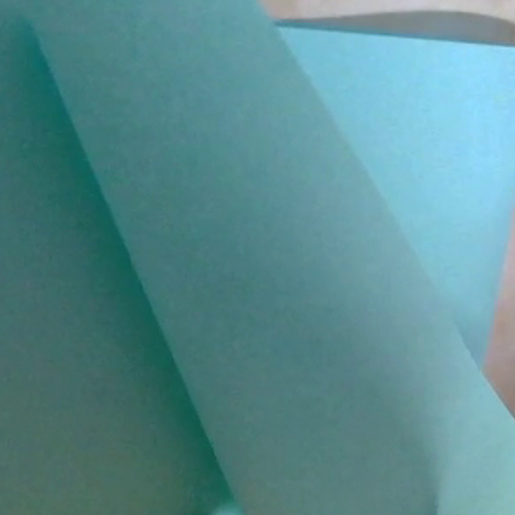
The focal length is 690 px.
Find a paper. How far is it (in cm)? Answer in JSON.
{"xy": [355, 425], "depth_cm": 8.3}
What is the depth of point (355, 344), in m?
0.080
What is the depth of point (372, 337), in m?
0.081
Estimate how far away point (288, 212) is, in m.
0.071
